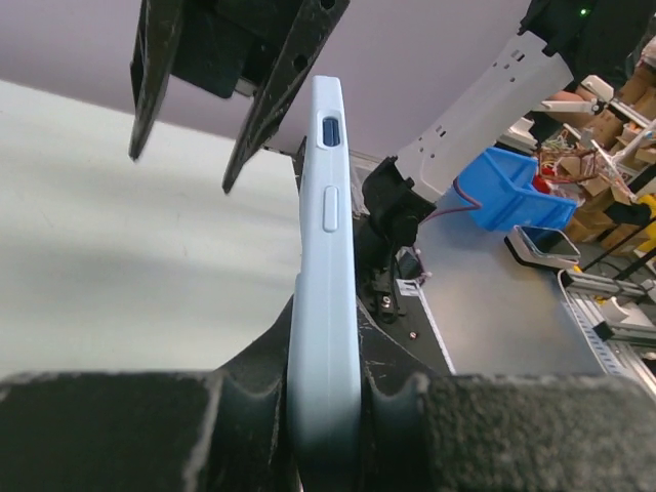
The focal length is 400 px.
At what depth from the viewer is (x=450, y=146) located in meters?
0.442

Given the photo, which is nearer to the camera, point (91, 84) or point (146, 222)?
point (146, 222)

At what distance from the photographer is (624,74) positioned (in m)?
0.376

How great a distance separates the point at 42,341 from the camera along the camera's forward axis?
336 millimetres

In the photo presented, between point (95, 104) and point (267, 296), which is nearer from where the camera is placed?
point (267, 296)

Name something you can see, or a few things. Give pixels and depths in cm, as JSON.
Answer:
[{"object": "light-blue phone case", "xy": [327, 298], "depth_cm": 8.4}]

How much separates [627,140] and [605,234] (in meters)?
0.943

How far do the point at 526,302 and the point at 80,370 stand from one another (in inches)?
26.23

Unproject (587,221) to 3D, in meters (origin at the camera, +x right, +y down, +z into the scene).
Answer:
(2.289, -0.243, 3.547)

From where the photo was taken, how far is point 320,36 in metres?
0.219

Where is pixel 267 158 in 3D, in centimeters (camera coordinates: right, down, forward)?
(-11.0, -15.5, 68.3)

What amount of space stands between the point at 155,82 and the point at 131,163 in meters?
0.380

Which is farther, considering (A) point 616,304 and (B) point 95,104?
(A) point 616,304

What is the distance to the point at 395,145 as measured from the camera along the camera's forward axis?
834 millimetres

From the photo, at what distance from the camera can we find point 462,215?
0.840 meters

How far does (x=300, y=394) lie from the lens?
72 mm

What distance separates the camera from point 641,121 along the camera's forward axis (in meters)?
3.610

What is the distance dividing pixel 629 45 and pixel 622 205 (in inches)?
152.01
